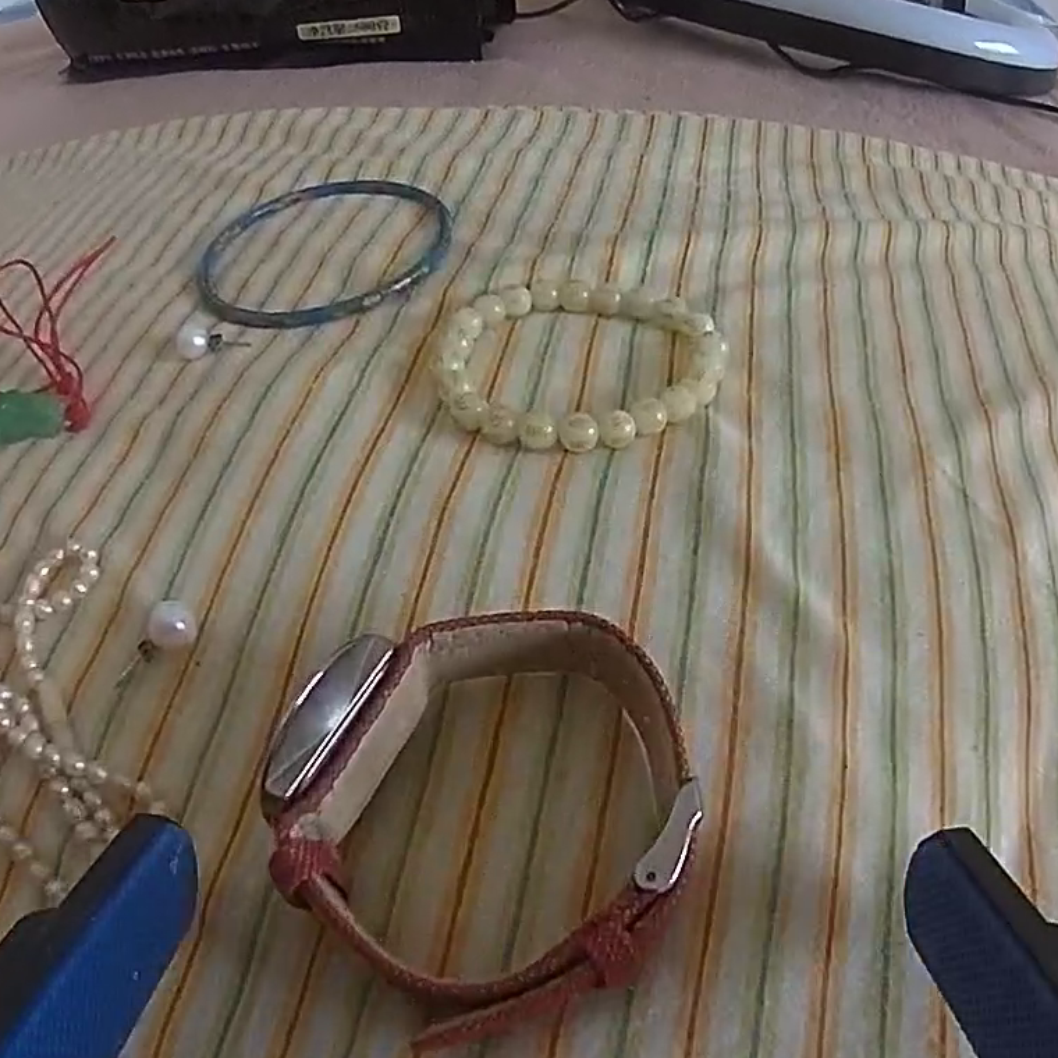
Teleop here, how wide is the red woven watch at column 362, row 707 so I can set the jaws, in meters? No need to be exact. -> 0.06 m
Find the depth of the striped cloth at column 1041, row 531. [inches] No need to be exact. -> 6 in
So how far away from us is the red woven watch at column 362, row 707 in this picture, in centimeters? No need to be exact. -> 12 cm
